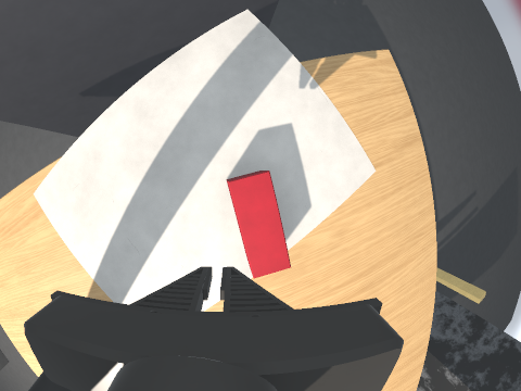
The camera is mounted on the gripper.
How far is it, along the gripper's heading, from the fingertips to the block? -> 10.1 cm
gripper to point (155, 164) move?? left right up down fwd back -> Left 8.8 cm, up 6.9 cm, forward 15.2 cm
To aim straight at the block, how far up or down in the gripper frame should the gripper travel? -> Up 0.7 cm
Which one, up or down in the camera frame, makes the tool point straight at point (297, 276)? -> Down
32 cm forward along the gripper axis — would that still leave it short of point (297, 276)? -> No
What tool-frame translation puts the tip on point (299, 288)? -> Right 10.4 cm, down 10.5 cm, forward 16.3 cm
